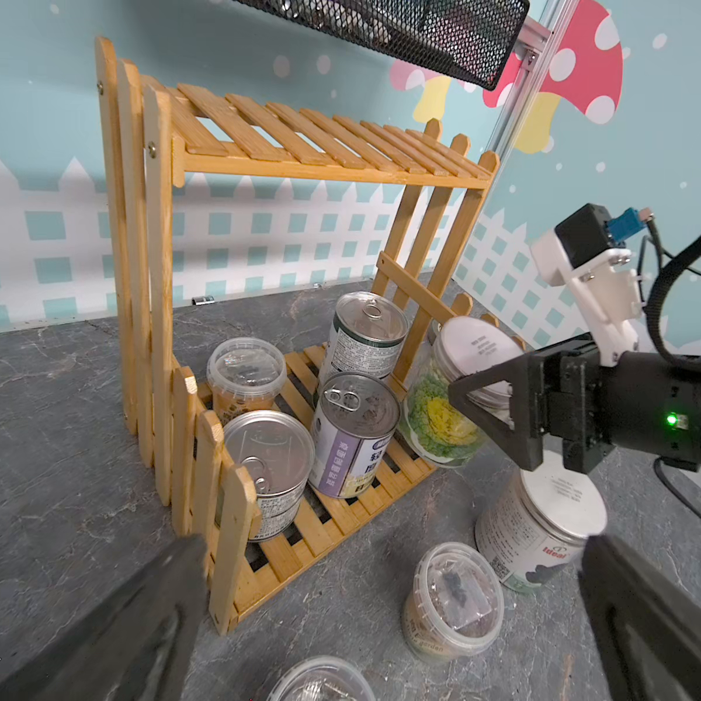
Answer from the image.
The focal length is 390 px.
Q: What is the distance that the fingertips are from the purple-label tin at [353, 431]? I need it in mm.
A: 228 mm
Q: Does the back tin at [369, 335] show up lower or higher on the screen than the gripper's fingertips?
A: higher
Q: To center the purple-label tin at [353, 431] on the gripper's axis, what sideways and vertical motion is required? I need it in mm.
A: left by 29 mm and down by 119 mm
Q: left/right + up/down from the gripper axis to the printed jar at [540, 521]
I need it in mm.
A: right by 128 mm and down by 189 mm
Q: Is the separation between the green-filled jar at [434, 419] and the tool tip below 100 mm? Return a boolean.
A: false
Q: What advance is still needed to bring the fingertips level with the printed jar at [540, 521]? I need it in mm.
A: 167 mm
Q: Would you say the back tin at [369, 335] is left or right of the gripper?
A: left
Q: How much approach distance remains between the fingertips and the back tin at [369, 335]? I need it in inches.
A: 10.4 in
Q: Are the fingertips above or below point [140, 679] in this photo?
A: above
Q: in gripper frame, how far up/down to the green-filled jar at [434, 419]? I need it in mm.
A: down by 121 mm
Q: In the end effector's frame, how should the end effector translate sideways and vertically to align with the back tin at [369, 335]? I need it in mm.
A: left by 18 mm and down by 72 mm
